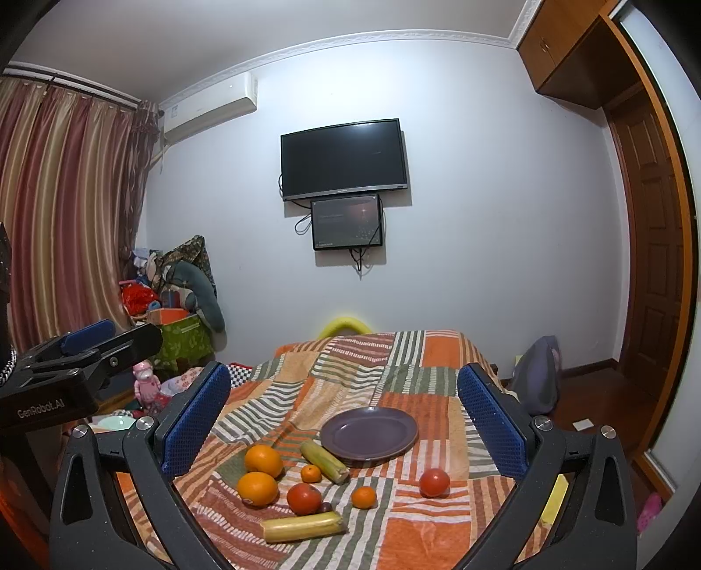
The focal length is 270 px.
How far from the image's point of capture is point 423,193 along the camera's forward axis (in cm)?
142.5

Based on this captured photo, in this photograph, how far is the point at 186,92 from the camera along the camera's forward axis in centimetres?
155.2

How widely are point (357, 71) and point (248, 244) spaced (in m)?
1.391

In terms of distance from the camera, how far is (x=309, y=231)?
5.188 feet

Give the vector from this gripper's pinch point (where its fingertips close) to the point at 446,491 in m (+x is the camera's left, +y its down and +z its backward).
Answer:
(-0.158, 0.269, -0.177)

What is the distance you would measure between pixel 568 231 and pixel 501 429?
1883 mm

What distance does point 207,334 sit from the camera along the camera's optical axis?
1.717m

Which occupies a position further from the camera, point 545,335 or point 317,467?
point 545,335

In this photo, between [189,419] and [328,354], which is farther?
[328,354]

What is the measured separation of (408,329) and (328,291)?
528mm

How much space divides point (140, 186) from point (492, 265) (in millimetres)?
2635

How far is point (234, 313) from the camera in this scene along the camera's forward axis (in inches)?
69.21

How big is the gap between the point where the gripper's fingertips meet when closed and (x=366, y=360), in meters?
0.683

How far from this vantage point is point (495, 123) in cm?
125.7

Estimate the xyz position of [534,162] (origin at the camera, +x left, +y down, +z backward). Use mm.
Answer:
(-1210, -811, -1243)

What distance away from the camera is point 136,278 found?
1621 millimetres

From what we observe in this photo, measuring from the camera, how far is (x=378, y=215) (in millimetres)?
1414

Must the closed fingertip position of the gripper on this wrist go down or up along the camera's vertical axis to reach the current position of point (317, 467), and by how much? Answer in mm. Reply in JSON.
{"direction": "down", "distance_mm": 258}

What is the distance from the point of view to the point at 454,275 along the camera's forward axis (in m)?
1.457

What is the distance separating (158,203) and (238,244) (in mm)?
938

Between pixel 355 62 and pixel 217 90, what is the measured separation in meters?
1.007

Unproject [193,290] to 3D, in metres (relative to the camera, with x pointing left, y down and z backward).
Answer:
(0.989, -0.006, -1.609)

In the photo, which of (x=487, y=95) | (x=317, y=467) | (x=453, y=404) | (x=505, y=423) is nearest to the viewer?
(x=505, y=423)

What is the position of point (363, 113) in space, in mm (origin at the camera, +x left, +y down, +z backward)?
(-129, -1092, -1409)

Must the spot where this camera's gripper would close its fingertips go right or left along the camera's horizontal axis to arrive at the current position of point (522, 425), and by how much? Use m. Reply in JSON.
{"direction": "right", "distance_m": 0.059}

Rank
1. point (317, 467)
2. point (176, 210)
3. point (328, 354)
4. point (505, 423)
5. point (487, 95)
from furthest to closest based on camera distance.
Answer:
1. point (176, 210)
2. point (487, 95)
3. point (328, 354)
4. point (317, 467)
5. point (505, 423)

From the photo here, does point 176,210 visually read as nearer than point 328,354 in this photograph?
No
